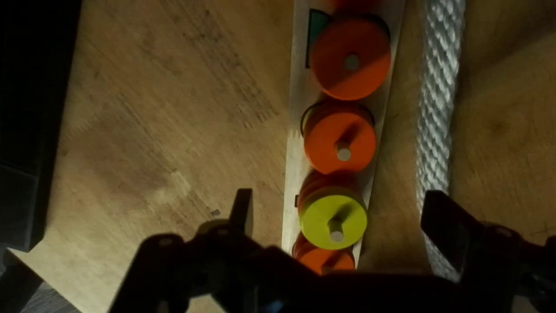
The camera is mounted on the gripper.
Tell me how wide the orange disc at (350, 58) is. Spell it out. Answer: four centimetres
For the log: distance between the orange disc at (350, 58) and the wooden peg board at (306, 92)? Spell it out. Answer: three centimetres
Camera-wise, the wooden peg board at (306, 92) or the orange disc at (350, 58), which is closer? Answer: the orange disc
